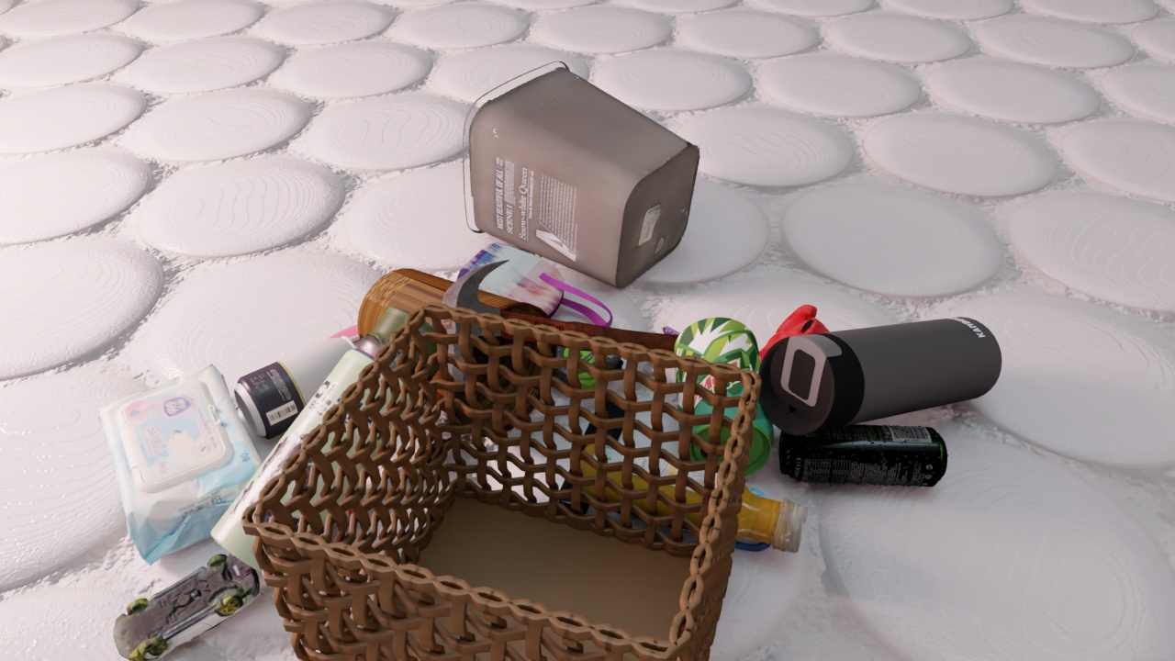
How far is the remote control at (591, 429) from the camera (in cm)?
77.6
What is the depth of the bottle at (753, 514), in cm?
69.4
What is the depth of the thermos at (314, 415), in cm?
68.8
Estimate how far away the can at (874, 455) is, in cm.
74.4
